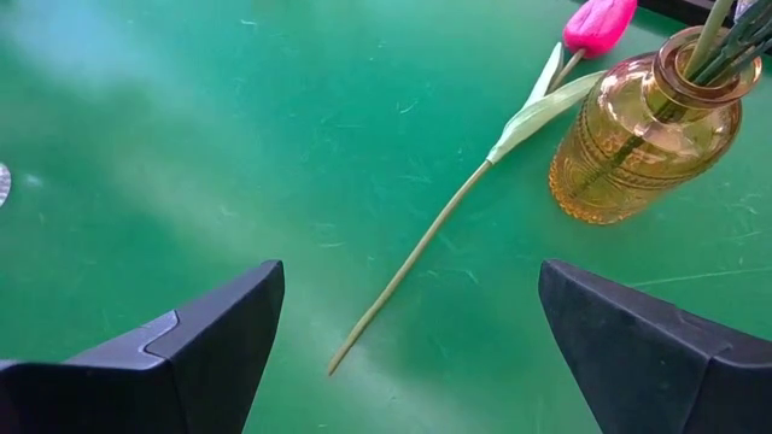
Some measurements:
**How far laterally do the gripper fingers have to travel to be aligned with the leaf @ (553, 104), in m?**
It comes to 0.099 m right.

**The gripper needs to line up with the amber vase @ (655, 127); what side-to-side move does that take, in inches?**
About 4.1 in right, I think.

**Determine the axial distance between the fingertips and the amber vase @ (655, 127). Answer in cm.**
Around 7.3 cm to go.

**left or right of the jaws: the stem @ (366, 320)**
Left, as far as I can tell.

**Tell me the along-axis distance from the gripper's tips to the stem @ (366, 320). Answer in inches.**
Estimated 5.0 in.

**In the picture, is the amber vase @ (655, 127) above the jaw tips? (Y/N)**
Y.

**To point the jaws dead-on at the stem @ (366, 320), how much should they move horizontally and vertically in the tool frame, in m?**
Shift 0.024 m left and 0.104 m down.

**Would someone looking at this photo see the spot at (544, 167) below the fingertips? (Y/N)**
N.

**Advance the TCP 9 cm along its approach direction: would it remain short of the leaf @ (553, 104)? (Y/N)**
Y.

